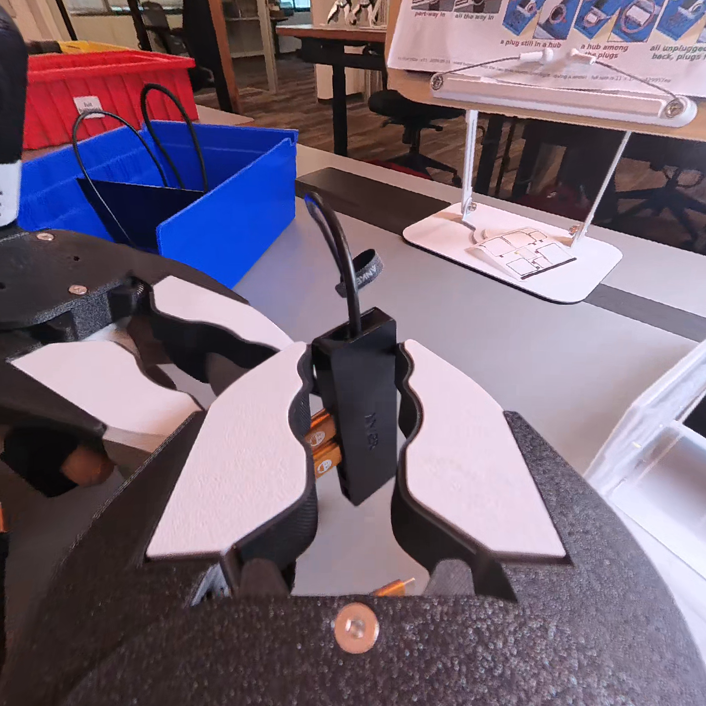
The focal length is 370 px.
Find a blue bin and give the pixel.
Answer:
(226, 196)

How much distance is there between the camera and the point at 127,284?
0.16m

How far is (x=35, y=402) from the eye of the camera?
0.367ft

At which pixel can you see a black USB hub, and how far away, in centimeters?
(361, 405), 14.2 centimeters

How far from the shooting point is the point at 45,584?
7.27 inches

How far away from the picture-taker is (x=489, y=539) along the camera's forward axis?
0.06 m

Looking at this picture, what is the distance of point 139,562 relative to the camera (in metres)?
0.06

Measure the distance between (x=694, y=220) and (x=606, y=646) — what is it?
2943 mm

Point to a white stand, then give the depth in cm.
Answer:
(511, 243), 43.4 cm

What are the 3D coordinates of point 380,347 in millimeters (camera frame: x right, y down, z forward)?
(10, -2, 135)

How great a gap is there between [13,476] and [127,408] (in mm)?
189

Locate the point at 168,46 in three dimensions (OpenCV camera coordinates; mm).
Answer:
(-1561, -2572, 3267)

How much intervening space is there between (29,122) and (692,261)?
999mm

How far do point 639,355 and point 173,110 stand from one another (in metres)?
0.93

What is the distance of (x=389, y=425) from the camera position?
15.6 cm

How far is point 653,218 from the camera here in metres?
2.18

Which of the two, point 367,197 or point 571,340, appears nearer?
point 571,340

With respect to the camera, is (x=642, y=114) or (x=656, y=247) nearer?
(x=642, y=114)

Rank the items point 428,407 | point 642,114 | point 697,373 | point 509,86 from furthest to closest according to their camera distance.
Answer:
point 509,86, point 642,114, point 697,373, point 428,407

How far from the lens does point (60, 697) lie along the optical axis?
0.04 metres
